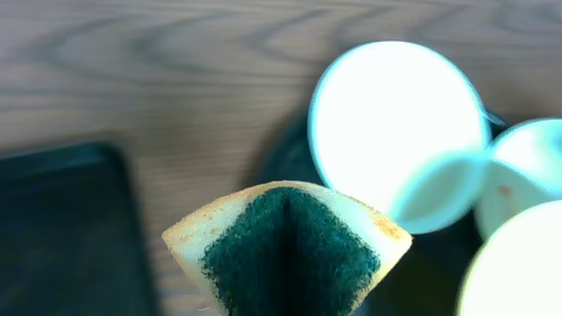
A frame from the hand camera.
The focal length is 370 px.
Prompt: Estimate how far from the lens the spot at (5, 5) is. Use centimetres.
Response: 34.5 centimetres

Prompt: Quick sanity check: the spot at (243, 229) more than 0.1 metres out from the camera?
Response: no

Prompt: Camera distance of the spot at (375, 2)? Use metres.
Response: 0.445 metres

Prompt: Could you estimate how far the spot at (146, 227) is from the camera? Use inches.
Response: 11.9 inches

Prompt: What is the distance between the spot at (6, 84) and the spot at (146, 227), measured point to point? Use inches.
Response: 6.9 inches

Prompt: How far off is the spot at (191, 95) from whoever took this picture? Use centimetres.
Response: 35.3 centimetres

